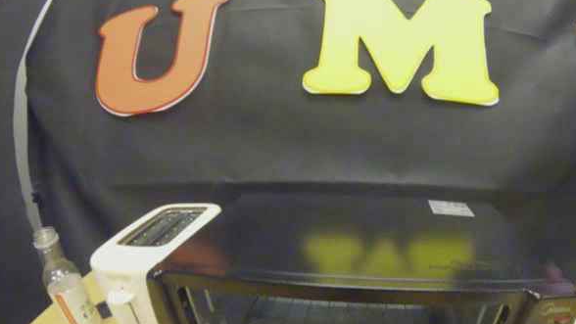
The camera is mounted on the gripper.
1. I'd like the distance from the camera to the white slot toaster at (123, 264).
0.290 m
2. Between the black toaster oven at (370, 255) and the spot at pixel (405, 316), what's closest to the camera?
the black toaster oven at (370, 255)
3. Where along the depth axis is the spot at pixel (162, 156), counting from the camera?
0.584 m
4. Find the distance between the spot at pixel (503, 286) and the camera.
0.156 m
